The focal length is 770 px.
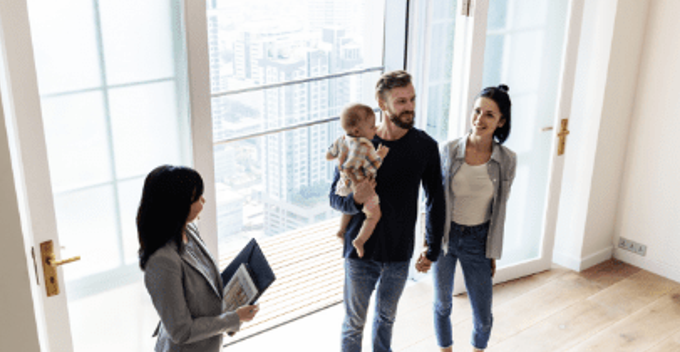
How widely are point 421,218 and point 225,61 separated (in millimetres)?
1512

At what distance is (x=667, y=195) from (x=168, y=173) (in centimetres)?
344

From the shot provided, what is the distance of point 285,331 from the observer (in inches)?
160

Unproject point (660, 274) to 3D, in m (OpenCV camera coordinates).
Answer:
(2.00, 0.61, 4.76)

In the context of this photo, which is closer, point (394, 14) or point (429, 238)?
point (429, 238)

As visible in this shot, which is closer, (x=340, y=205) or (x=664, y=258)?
(x=340, y=205)

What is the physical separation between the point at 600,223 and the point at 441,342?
1814mm

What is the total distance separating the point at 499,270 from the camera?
14.9 feet

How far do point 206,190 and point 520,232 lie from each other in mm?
2308

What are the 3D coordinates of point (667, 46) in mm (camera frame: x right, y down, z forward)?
(1892, -748, 4474)

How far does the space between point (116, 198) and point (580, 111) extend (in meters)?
2.90

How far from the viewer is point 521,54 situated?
430 centimetres

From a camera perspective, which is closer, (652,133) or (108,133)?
(108,133)

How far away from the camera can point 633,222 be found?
4.84 metres

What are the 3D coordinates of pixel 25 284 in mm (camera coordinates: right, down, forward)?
(-1034, 356, 2513)

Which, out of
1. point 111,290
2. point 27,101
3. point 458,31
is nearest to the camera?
point 27,101

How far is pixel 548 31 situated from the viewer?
4338 mm

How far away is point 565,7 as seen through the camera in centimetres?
431

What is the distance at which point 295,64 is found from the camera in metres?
4.97

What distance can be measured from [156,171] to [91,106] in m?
0.63

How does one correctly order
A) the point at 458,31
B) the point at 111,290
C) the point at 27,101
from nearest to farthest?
the point at 27,101 → the point at 111,290 → the point at 458,31

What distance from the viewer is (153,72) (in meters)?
2.86

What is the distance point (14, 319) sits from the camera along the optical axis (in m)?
2.51
